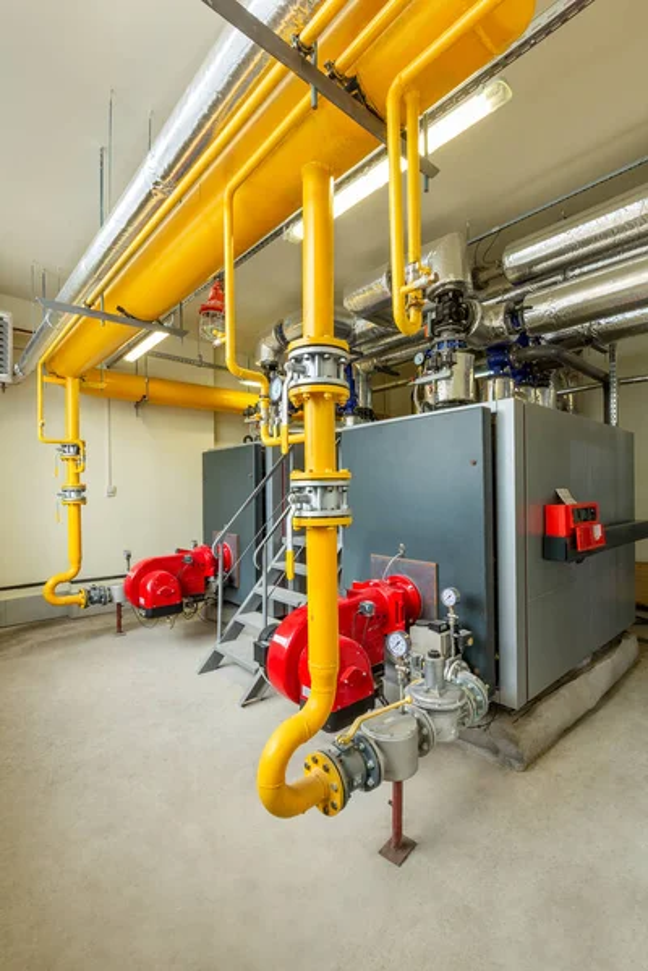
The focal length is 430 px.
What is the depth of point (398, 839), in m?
1.51
